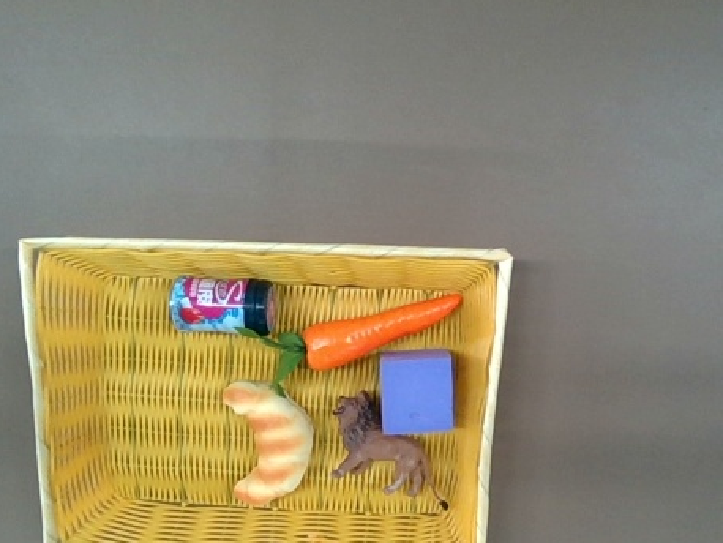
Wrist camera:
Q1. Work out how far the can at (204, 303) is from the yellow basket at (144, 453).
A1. roughly 17.8 centimeters

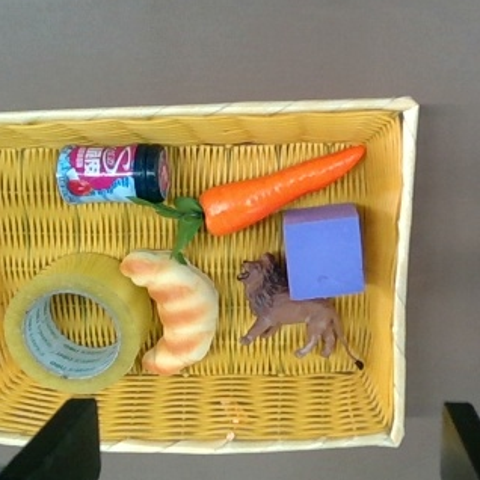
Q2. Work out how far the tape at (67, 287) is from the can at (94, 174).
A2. roughly 9.8 centimeters

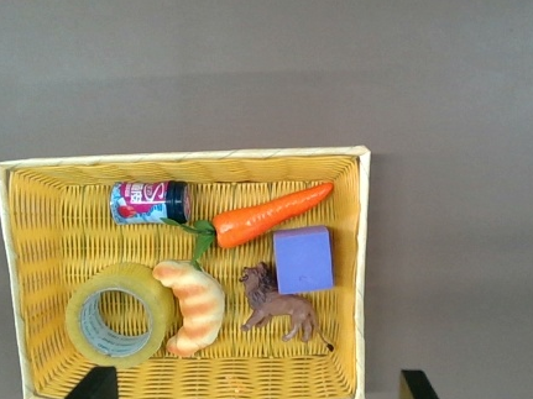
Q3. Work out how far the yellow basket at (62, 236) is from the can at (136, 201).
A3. roughly 12.8 centimeters

